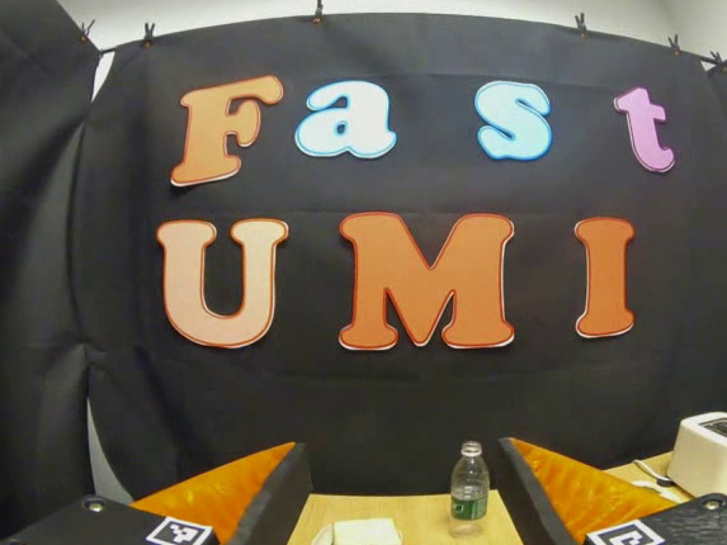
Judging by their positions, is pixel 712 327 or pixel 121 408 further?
pixel 121 408

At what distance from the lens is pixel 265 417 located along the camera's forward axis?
2.746 ft

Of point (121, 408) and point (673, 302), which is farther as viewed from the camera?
point (121, 408)

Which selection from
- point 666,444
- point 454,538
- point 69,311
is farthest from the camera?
point 69,311

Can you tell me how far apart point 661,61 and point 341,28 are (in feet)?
2.915

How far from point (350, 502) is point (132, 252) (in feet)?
2.580

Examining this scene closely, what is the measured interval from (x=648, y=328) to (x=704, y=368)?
0.192m

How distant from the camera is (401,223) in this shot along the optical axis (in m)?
0.791

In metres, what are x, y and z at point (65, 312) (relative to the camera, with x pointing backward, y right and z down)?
(-0.766, -0.711, 0.121)

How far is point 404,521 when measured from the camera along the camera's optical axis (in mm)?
621

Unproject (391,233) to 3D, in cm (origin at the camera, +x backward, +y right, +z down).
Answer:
(-79.4, 5.5, -8.6)

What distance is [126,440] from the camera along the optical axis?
808 mm

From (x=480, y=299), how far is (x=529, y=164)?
0.349m

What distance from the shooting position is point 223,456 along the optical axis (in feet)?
2.806

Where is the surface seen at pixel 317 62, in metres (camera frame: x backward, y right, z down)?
(-0.836, -0.121, -0.558)

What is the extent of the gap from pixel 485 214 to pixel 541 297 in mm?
226

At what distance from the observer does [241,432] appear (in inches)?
33.24

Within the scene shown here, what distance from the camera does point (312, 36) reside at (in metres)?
0.840

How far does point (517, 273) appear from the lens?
2.565 feet

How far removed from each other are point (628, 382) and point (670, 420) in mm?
166

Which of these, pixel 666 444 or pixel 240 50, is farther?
pixel 240 50

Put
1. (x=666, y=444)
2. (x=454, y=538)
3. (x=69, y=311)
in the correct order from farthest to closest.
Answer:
(x=69, y=311) → (x=666, y=444) → (x=454, y=538)

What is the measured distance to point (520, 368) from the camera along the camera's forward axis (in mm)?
774
